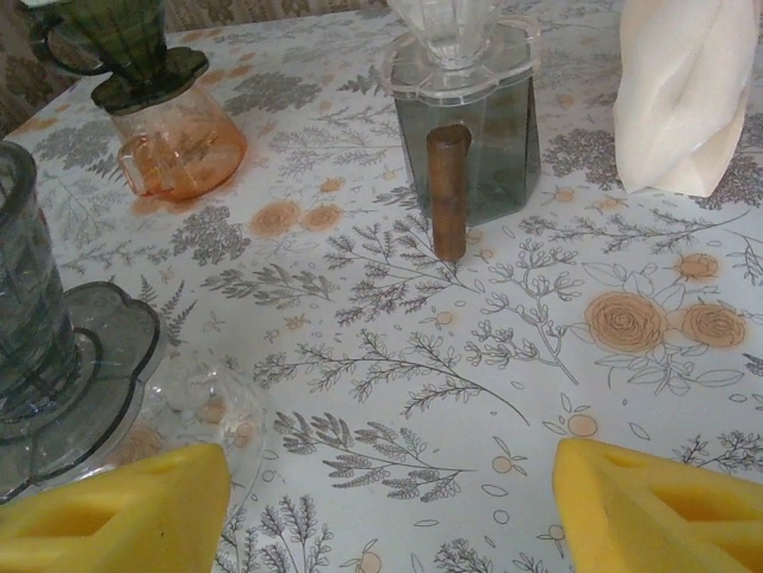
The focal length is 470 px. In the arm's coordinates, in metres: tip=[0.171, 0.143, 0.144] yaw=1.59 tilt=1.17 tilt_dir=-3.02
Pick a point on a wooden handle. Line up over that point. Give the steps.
Wooden handle: pixel (448, 142)
Going straight down, the gripper lands: below the picture
Gap right in the picture ≈ 0.023 m
Gap up in the picture ≈ 0.168 m
Picture right, in the arm's axes = (cos(yaw), sin(yaw)) = (cos(1.59), sin(1.59)) = (-0.019, 1.000)
Picture up, in the arm's axes = (-sin(yaw), cos(yaw)) = (-1.000, -0.019)
Move = gap right * picture right + gap up * picture up = 0.023 * (-0.019, 1.000) + 0.168 * (-1.000, -0.019) = (-0.168, 0.020) m
Goal = tip + move = (0.171, 0.143) + (-0.168, 0.020) = (0.003, 0.163) m
Length of the move = sqrt((-0.168)^2 + 0.020^2) = 0.169 m
Lined up before the move (within 0.02 m)? 0.169 >= 0.02, so no
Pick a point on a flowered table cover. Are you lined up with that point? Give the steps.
Flowered table cover: pixel (425, 382)
Going straight down, the gripper lands: below the picture
Gap right in the picture ≈ -0.011 m
Gap up in the picture ≈ 0.093 m
Picture right, in the arm's axes = (cos(yaw), sin(yaw)) = (cos(1.59), sin(1.59)) = (-0.019, 1.000)
Picture up, in the arm's axes = (-sin(yaw), cos(yaw)) = (-1.000, -0.019)
Move = gap right * picture right + gap up * picture up = -0.011 * (-0.019, 1.000) + 0.093 * (-1.000, -0.019) = (-0.093, -0.013) m
Goal = tip + move = (0.171, 0.143) + (-0.093, -0.013) = (0.078, 0.130) m
Length of the move = sqrt((-0.093)^2 + (-0.013)^2) = 0.094 m
Lined up (within 0.02 m)? 0.094 >= 0.02, so no
